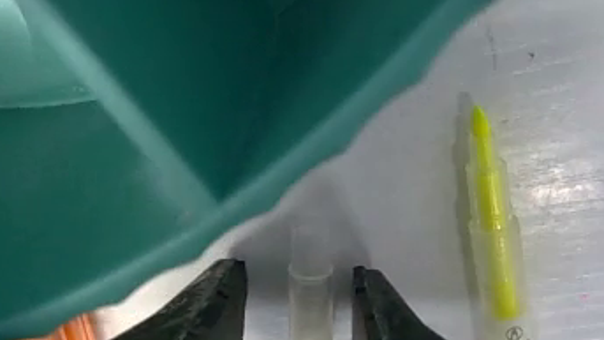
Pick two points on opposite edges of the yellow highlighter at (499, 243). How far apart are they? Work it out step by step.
Actual size: about 1.0 cm
Opposite edges: (472, 246), (520, 242)
Apparent size = sqrt((520 - 472)^2 + (246 - 242)^2) = 48 px
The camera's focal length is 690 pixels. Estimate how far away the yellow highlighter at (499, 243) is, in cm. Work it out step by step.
Distance from the camera = focal length * actual size / apparent size = 690 * 1.0 / 48 = 14.4 cm
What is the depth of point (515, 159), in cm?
14.0
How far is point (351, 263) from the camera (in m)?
0.15
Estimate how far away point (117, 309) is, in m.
0.15
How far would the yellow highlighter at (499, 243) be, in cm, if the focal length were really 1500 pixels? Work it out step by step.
Distance from the camera = focal length * actual size / apparent size = 1500 * 1.0 / 48 = 31.2 cm
